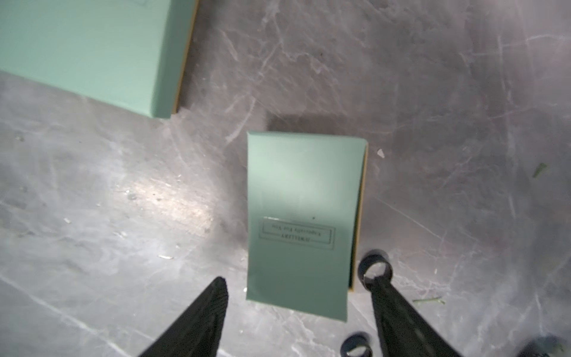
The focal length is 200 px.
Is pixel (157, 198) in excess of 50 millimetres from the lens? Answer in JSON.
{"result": true}
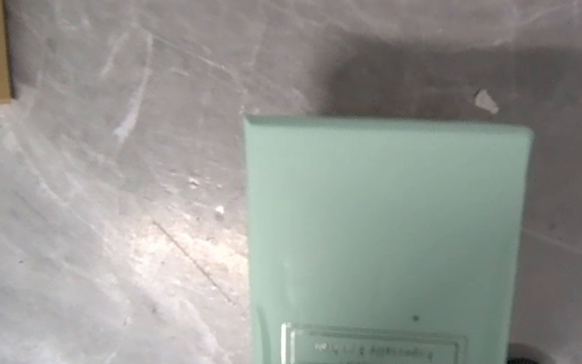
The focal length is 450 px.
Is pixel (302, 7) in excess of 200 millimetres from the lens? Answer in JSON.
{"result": false}
